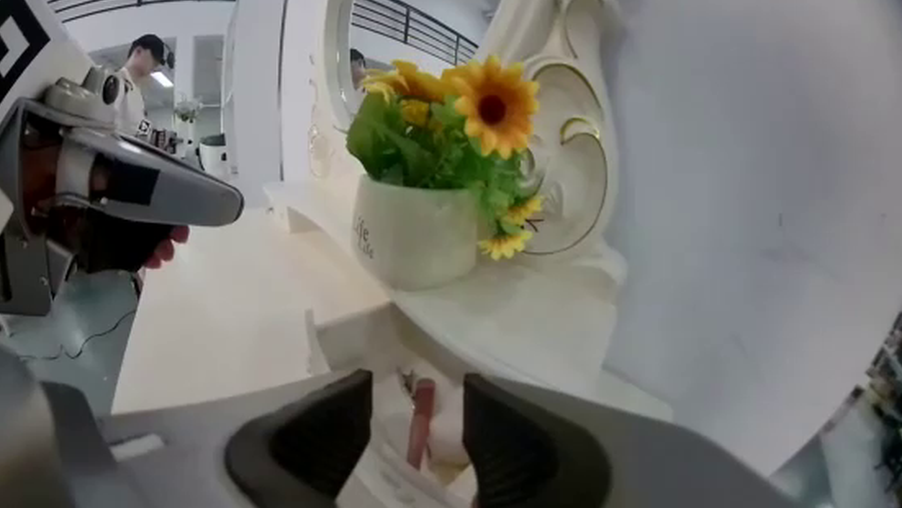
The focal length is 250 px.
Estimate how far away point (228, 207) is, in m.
0.129
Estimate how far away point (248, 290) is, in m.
0.315
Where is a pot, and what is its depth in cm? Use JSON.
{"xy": [418, 235], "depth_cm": 17.4}
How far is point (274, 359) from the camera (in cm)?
22.3
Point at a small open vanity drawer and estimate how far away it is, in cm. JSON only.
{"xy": [341, 331], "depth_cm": 18.7}
